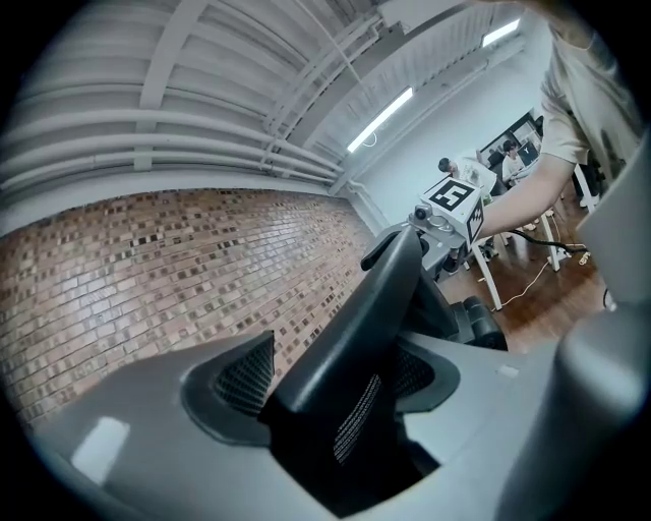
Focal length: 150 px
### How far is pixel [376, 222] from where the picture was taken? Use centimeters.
Roughly 333.0cm from the viewpoint.

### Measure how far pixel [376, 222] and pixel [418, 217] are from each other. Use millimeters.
3357mm

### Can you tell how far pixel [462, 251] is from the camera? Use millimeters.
175mm.

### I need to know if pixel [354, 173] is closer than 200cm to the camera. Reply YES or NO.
NO

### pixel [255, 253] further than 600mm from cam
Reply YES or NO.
YES

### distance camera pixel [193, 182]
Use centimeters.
Close to 98.4cm.

